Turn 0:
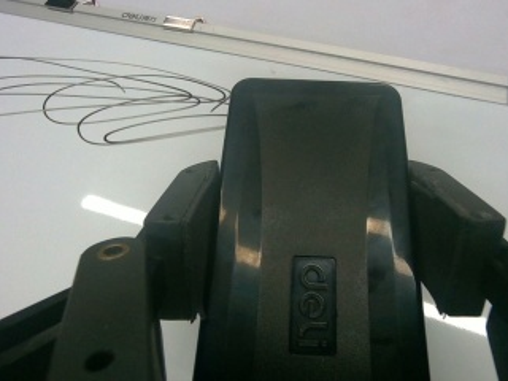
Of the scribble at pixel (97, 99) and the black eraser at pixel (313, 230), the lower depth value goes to the black eraser.
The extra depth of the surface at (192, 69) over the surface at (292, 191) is 10.3 centimeters.
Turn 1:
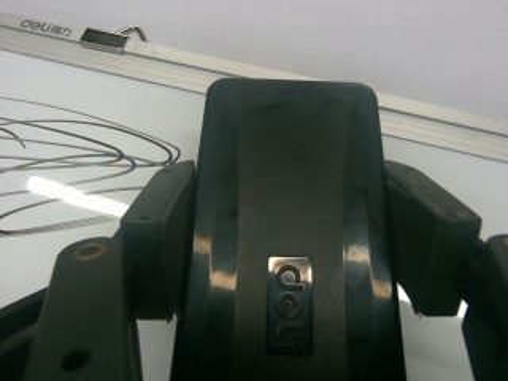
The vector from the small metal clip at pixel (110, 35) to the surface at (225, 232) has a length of 10.5 centimeters.
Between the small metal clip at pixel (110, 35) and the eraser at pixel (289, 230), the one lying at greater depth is the small metal clip.
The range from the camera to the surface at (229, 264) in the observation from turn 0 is 8.0 centimeters.
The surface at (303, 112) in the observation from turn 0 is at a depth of 9.5 centimeters.
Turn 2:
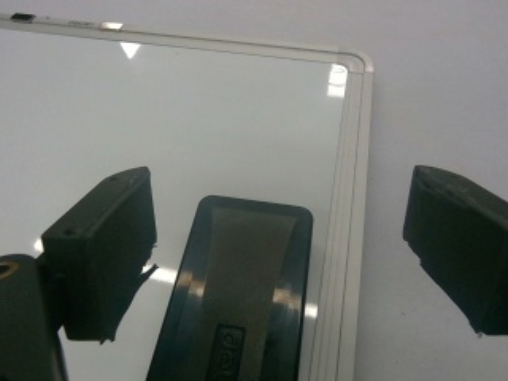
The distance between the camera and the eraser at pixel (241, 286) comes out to 13.0 centimeters.
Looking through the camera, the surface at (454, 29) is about 27.2 centimeters away.
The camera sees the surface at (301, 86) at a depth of 23.0 centimeters.
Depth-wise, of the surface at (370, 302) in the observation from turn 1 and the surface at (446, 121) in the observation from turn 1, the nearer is the surface at (370, 302) in the observation from turn 1.
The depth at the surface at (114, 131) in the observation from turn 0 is 17.6 centimeters.
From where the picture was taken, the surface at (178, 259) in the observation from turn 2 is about 16.9 centimeters away.
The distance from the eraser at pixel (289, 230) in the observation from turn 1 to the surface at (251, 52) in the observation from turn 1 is 10.1 centimeters.
